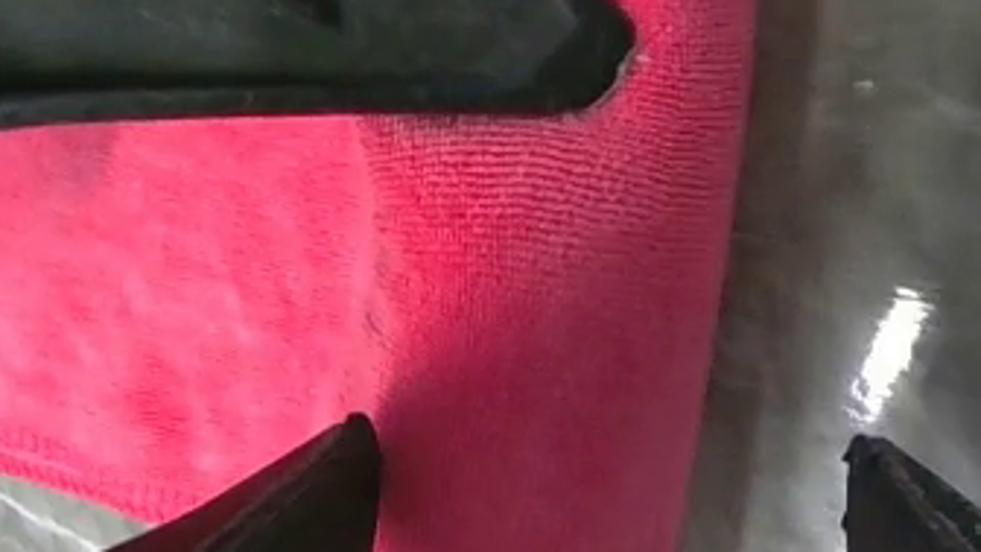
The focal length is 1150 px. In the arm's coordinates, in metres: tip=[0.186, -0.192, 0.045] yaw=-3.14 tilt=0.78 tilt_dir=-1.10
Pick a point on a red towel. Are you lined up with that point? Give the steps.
Red towel: pixel (112, 313)
Going straight down, the gripper lands at: (614, 453)
Gap right in the image ≈ -0.131 m
Gap up in the image ≈ 0.000 m
Image right, in the arm's axes = (cos(yaw), sin(yaw)) = (cos(-3.14), sin(-3.14)) = (-1.000, -0.002)
Image up, in the arm's axes = (-sin(yaw), cos(yaw)) = (0.002, -1.000)
Move = gap right · image right + gap up · image up = -0.131 · (-1.000, -0.002) + 0.000 · (0.002, -1.000) = (0.131, 0.000) m
Goal = tip + move = (0.186, -0.192) + (0.131, 0.000) = (0.317, -0.192) m
Length of the move = √(0.131² + 0.000²) = 0.131 m
Lined up (within 0.02 m)? 0.131 ≥ 0.02, so no
